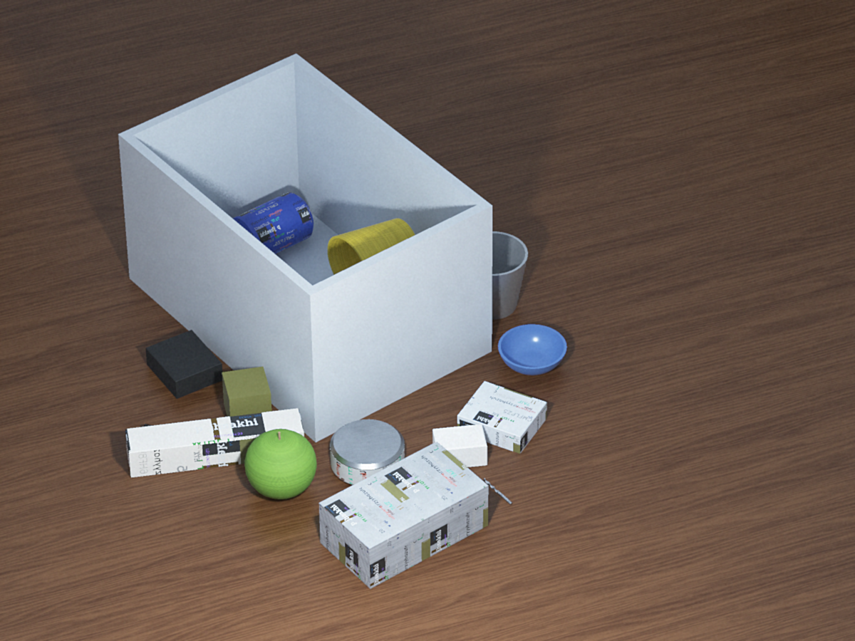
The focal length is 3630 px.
1. If I'm looking through this camera, how far away is the box at (184, 364)? A rough figure will do.
~4.3 metres
2. If I'm looking through this camera, how far away is the bowl at (532, 349)? A rough figure will do.
~4.3 metres
3. If I'm looking through this camera, how far away is the block at (464, 444)? A rough figure will do.
~4.1 metres
4. If I'm looking through this camera, how far away is the point at (113, 327)? A rough figure will do.
~4.3 metres
5. If I'm looking through this camera, how far away is the point at (335, 261)? A rough figure will do.
~4.3 metres
